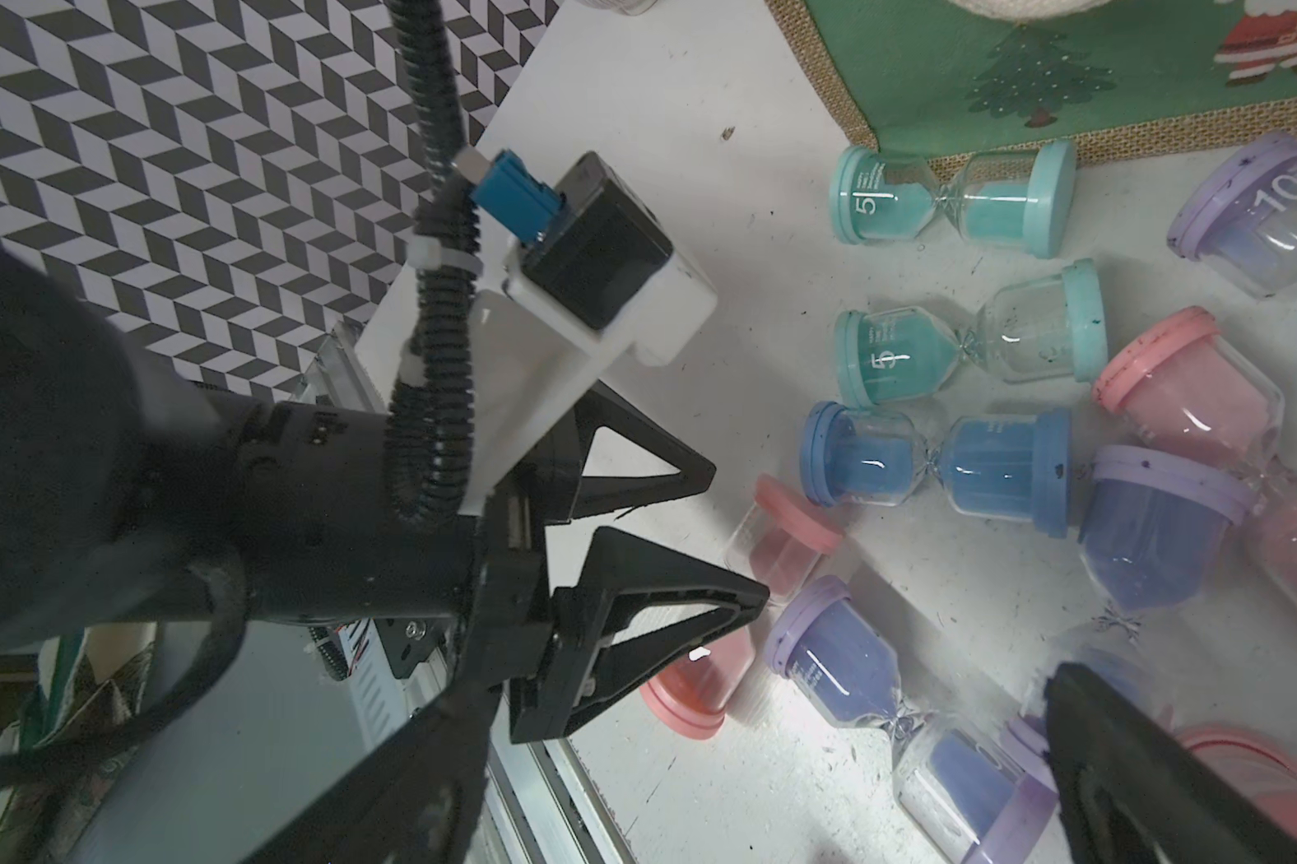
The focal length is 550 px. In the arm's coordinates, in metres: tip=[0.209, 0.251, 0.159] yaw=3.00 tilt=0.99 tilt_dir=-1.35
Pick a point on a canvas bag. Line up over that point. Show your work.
Canvas bag: at (1210, 8)
Where the gripper would land: (926, 688)
Gap right in the picture: about 0.133 m
Gap up in the picture: about 0.195 m
Picture right, in the arm's axes = (cos(yaw), sin(yaw)) = (cos(3.00), sin(3.00)) = (-0.990, 0.141)
Picture up, in the arm's axes = (-sin(yaw), cos(yaw)) = (-0.141, -0.990)
Move = gap right * picture right + gap up * picture up = 0.133 * (-0.990, 0.141) + 0.195 * (-0.141, -0.990) = (-0.159, -0.174) m
Goal = tip + move = (0.209, 0.251) + (-0.159, -0.174) = (0.050, 0.077) m
Distance to move = sqrt((-0.159)^2 + (-0.174)^2) = 0.236 m
Already lined up (within 0.02 m)? 0.236 >= 0.02, so no
